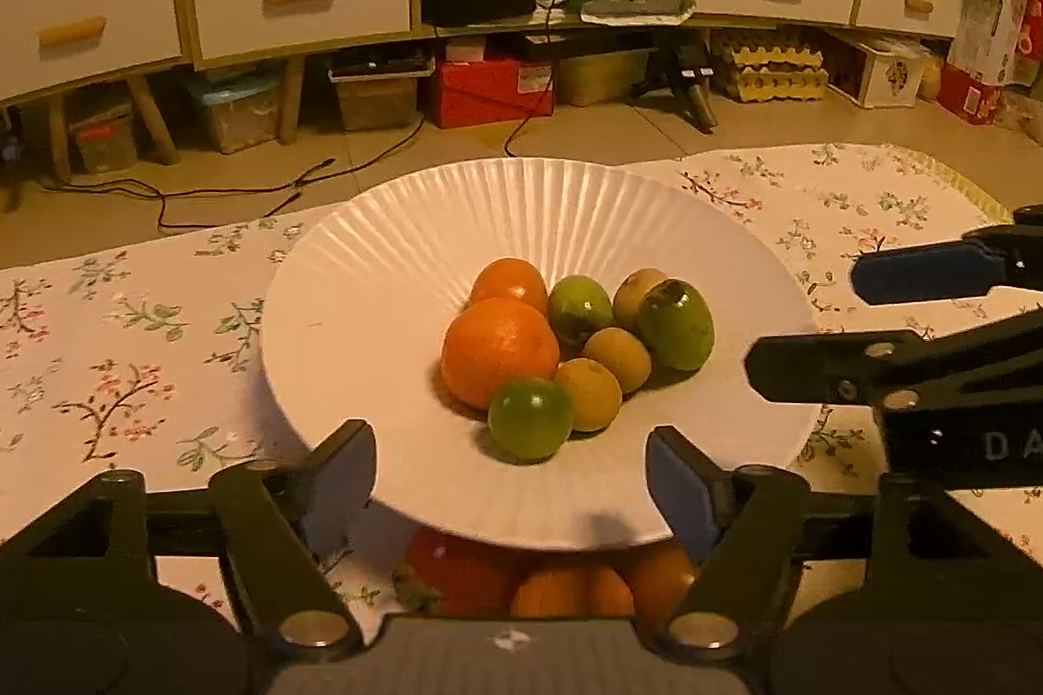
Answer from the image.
I'd like to know the width of the round green fruit seen at (x=675, y=320). Give it in cm. Just the number.
3

If you stretched a string from the white plate seen at (x=365, y=297) straight to the round green fruit seen at (x=675, y=320), how long would it be? Give it in cm. Just the number.
12

